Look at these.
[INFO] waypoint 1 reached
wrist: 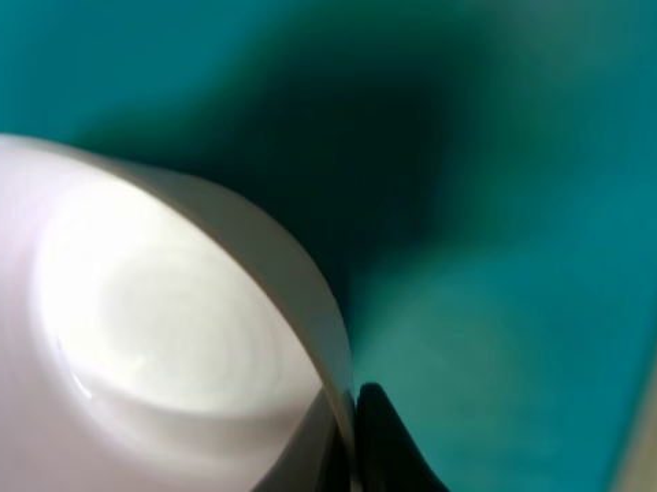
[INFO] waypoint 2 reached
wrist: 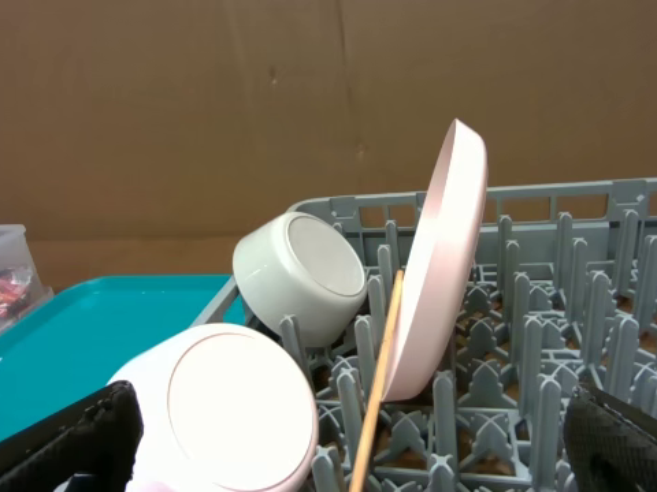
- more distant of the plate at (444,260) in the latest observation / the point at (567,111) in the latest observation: The point at (567,111) in the latest observation
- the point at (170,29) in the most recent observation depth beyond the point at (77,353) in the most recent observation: 13 cm
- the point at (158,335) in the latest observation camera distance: 48 cm
